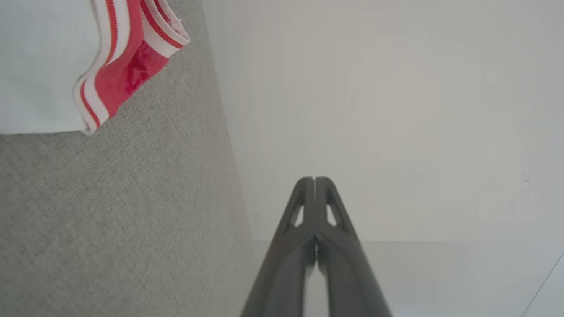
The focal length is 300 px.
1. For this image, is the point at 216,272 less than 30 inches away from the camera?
Yep
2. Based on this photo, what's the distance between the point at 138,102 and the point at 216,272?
About 9.2 inches
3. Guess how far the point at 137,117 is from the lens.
About 8.8 inches
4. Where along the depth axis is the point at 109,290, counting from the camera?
About 8.0 inches
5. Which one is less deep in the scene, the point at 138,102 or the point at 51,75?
The point at 51,75
